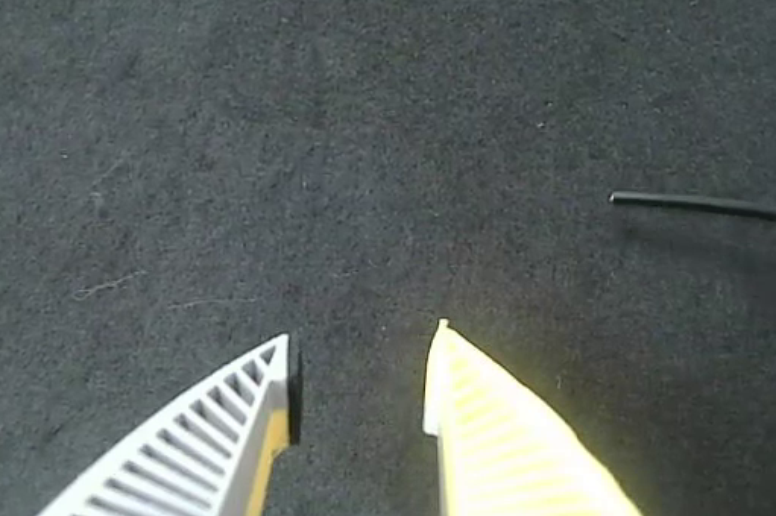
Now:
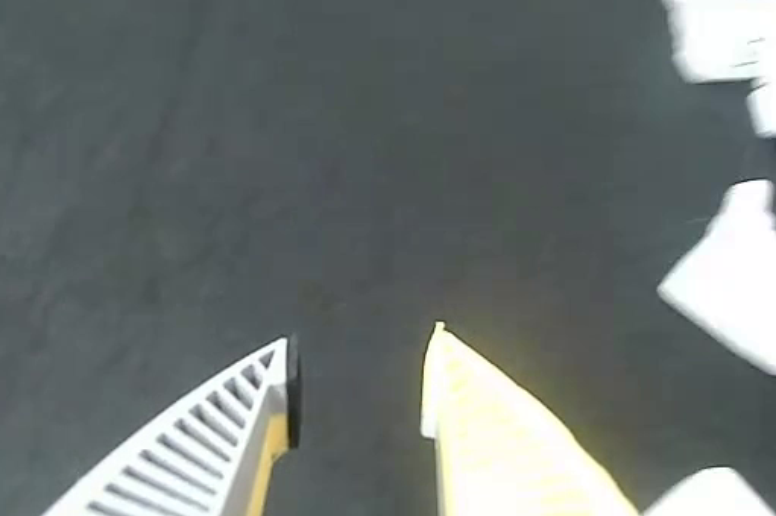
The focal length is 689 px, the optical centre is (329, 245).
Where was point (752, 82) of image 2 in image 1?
out of view
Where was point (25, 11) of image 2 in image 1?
out of view
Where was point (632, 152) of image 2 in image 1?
out of view
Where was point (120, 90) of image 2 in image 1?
out of view
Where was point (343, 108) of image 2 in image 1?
out of view
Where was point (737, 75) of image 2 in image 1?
out of view
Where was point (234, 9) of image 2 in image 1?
out of view
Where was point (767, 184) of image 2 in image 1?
out of view
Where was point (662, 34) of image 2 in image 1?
out of view
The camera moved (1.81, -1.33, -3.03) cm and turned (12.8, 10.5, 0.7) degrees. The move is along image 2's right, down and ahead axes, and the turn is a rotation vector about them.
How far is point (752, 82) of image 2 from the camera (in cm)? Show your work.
Same point in image 1: out of view, so can't triangulate
Estimated depth ~ 30.5 cm
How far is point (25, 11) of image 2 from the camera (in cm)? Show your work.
Same point in image 1: out of view, so can't triangulate
Estimated depth ~ 31.5 cm
